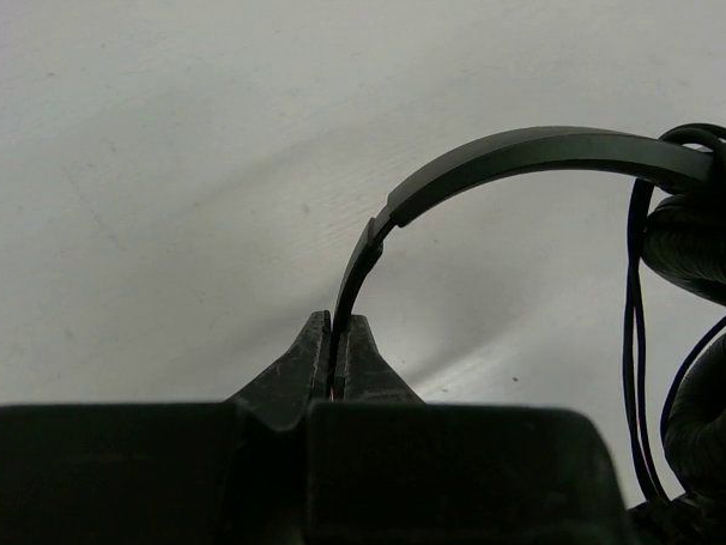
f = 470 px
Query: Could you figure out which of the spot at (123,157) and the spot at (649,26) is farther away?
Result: The spot at (649,26)
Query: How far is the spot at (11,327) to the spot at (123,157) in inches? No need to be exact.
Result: 5 inches
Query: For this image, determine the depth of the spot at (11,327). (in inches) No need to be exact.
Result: 11 inches
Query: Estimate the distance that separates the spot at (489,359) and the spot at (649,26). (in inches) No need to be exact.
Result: 11 inches
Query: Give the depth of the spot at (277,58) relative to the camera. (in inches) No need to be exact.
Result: 12 inches
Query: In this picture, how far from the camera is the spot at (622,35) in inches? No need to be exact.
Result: 14 inches
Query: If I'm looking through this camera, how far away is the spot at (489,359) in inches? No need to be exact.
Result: 13 inches
